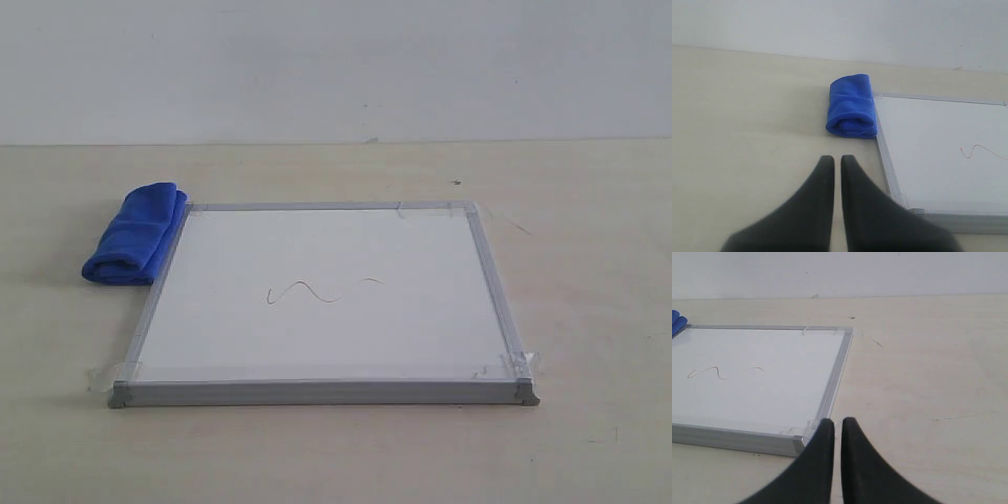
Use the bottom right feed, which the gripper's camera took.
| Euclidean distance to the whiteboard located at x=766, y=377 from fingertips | 294 mm. |
